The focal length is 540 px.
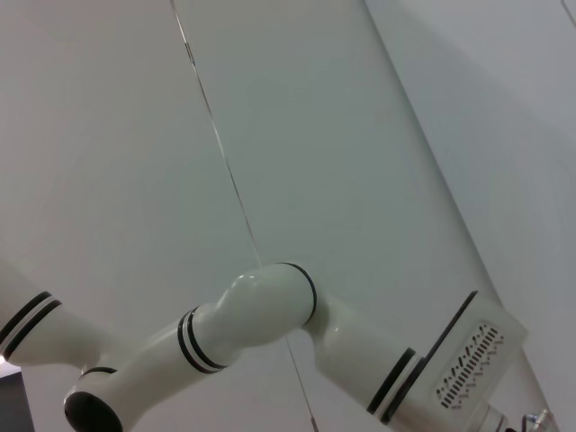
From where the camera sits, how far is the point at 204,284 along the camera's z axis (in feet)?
3.189

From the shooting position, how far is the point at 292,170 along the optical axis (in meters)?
1.065

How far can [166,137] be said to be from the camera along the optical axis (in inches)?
40.66

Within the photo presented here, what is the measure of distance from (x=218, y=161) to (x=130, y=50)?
0.276 m

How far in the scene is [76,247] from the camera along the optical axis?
3.107ft

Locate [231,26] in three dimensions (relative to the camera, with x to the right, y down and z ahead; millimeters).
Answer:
(-127, -388, 1114)

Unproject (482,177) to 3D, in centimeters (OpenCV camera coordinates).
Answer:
(34.8, -7.3, 101.1)

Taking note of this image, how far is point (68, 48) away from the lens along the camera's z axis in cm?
104.2

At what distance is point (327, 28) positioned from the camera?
115.5 centimetres

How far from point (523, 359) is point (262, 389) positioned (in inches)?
19.20

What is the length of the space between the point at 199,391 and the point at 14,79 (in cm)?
65.6

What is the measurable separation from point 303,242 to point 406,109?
36.8cm

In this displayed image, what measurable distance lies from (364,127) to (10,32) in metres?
0.700

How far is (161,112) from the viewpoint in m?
1.043

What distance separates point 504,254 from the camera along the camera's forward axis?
1.004m

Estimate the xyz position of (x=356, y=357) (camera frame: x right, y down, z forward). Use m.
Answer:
(0.061, 0.137, 0.533)

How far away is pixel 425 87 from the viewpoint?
1.103 meters

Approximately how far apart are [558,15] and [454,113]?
0.284 m
